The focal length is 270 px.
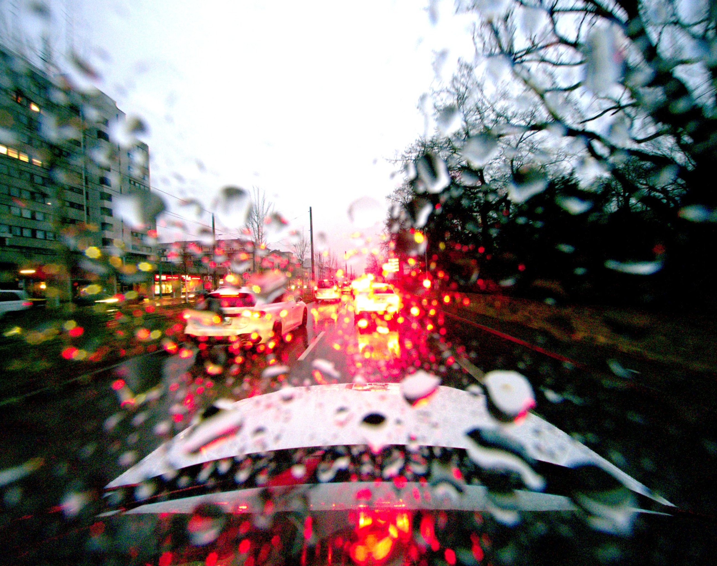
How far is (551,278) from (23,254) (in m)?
47.1

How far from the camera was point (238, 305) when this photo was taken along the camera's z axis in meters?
5.35

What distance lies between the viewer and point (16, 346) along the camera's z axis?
21.8ft

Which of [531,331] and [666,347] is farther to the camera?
[531,331]

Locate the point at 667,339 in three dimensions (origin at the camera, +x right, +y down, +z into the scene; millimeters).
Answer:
(4671, 880, 4130)

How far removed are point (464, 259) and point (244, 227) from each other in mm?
12634

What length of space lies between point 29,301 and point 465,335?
2311cm

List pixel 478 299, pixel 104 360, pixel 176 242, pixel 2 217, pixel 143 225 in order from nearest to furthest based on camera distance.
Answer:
pixel 104 360 → pixel 478 299 → pixel 176 242 → pixel 2 217 → pixel 143 225

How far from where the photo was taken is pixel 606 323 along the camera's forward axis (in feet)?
16.9

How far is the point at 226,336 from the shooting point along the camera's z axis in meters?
5.19

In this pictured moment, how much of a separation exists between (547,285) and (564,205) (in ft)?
9.55

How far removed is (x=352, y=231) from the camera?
46.4 metres

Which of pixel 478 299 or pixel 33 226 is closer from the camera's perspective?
pixel 478 299

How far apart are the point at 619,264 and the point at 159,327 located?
45.2ft

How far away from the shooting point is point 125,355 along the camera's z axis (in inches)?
209

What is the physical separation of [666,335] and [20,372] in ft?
34.7

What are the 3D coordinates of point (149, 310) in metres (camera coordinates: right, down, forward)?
(-14.66, 1.94, 18.35)

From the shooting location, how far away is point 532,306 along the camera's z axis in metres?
7.49

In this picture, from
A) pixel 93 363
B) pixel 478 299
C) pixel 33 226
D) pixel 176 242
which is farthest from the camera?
pixel 33 226

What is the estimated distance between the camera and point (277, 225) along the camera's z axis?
15.5 m

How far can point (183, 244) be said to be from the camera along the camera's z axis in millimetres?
25510

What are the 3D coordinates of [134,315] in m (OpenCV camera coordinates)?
(-11.95, 1.78, 14.01)
